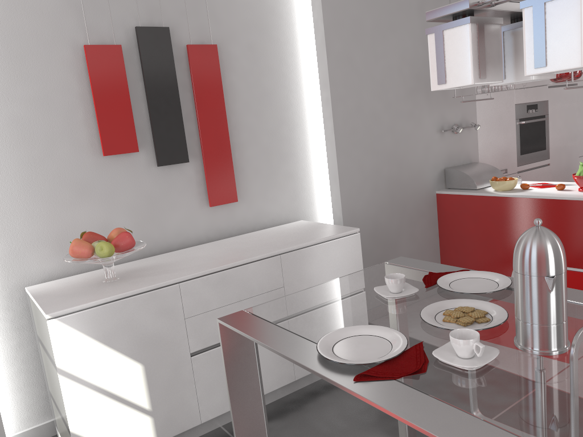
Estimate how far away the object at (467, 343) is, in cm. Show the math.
Endpoints: (451, 345), (484, 345)
Real size ~ 7.1 cm
Size in the image = 484 - 451 = 33 px
Focal length ~ 500 px
Depth = focal length * real size / size in the image = 500 * 7.1 / 33 = 107.6 cm
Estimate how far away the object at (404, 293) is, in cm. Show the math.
Endpoints: (377, 293), (418, 288)
Real size ~ 12.7 cm
Size in the image = sqrt((418 - 377)**2 + (293 - 288)**2) = 41 px
Depth = focal length * real size / size in the image = 500 * 12.7 / 41 = 154.9 cm
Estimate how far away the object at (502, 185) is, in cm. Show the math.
Endpoints: (490, 184), (517, 181)
Real size ~ 21.1 cm
Size in the image = sqrt((517 - 490)**2 + (184 - 181)**2) = 27 px
Depth = focal length * real size / size in the image = 500 * 21.1 / 27 = 390.7 cm
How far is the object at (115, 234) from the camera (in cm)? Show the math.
Endpoints: (107, 241), (125, 229)
Real size ~ 11.4 cm
Size in the image = sqrt((125 - 107)**2 + (241 - 229)**2) = 22 px
Depth = focal length * real size / size in the image = 500 * 11.4 / 22 = 259.1 cm
